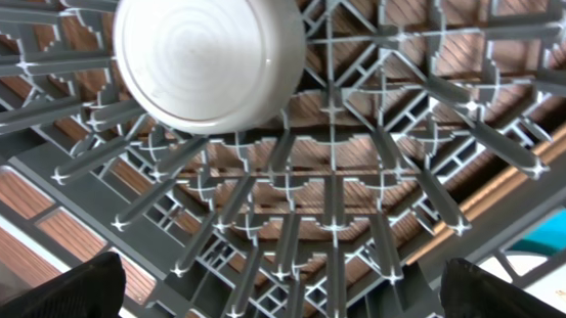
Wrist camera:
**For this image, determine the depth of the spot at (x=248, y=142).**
10.4 inches.

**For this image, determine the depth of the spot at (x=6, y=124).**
9.0 inches.

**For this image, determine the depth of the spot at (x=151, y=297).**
10.6 inches.

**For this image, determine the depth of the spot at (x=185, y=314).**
11.0 inches.

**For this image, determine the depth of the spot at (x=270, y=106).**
8.0 inches.

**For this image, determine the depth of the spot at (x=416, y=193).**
10.9 inches.

